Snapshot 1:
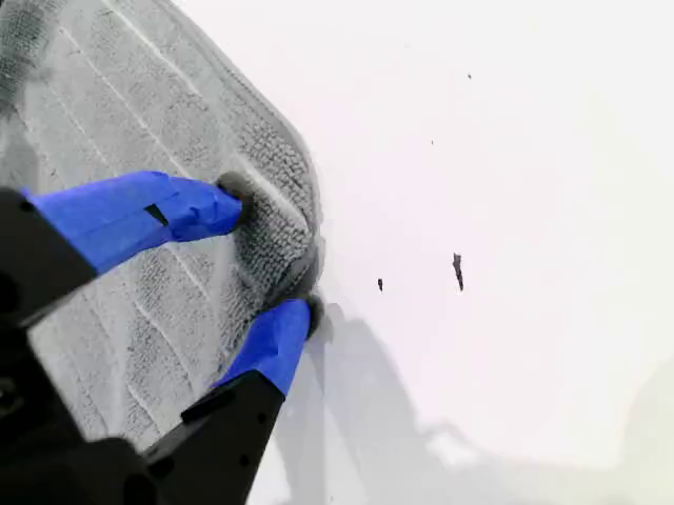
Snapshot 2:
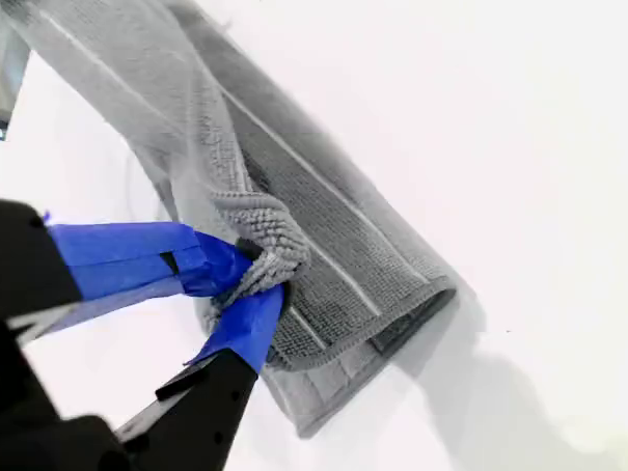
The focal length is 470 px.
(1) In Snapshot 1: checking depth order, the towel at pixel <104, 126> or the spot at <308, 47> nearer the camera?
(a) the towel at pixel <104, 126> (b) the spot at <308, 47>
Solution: (b) the spot at <308, 47>
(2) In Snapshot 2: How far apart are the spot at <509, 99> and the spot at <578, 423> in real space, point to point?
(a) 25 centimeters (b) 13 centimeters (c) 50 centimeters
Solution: (b) 13 centimeters
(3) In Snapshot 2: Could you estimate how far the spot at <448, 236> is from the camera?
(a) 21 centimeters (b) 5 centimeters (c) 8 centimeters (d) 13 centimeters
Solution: (a) 21 centimeters
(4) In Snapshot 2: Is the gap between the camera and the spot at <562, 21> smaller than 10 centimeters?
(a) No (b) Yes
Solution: (a) No
